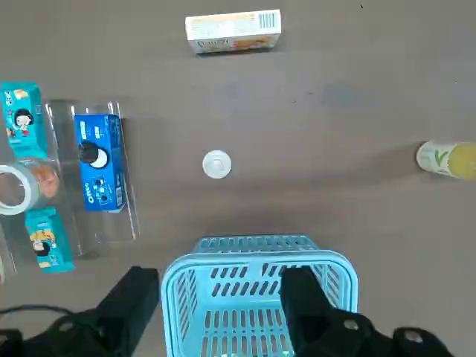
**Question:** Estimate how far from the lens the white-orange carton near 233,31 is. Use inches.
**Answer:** 18.4

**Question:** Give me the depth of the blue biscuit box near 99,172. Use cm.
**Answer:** 52.0

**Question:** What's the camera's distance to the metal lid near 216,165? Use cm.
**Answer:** 60.5

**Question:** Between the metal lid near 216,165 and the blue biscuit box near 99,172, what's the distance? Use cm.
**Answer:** 22.4

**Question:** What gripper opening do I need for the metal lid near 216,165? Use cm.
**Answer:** 6.1

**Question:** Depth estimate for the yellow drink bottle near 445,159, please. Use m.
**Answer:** 0.515

